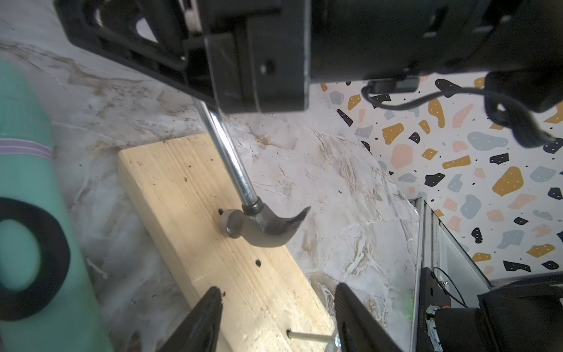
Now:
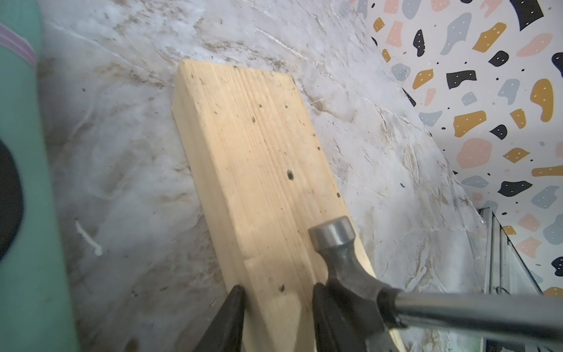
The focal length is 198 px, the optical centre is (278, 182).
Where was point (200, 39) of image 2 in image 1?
[163, 108]
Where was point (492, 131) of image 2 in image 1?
[410, 138]
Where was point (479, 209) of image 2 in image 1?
[414, 200]
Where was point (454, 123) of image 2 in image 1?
[383, 134]
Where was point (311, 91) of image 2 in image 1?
[257, 131]
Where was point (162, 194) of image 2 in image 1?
[146, 230]
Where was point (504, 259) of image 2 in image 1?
[435, 237]
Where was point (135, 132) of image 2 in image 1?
[121, 189]
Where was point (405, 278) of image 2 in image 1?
[344, 264]
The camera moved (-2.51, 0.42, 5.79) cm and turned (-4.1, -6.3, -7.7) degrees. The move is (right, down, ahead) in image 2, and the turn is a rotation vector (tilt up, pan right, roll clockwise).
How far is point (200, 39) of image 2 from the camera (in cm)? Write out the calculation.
Match in image 1: (163, 108)
Lens distortion: small, but non-square pixels can throw off triangulation
Depth ≈ 16.1 cm
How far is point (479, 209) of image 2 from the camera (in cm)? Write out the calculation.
Match in image 1: (414, 200)
Lens distortion: small
Corrected for the turn = (414, 200) rotated by (4.1, 6.3, 7.7) degrees = (444, 208)
Shift in x = 444 − 479 = -35 px
Pixels from centre = 444 − 278 = 166 px
Depth = (focal length × move right − pixels from centre × move ahead) / shift = (198 × (-2.51) − 166 × 5.79) / (-35) = (-496.98 − 961.14) / (-35) = -1458.12 / (-35) = 41.7 cm
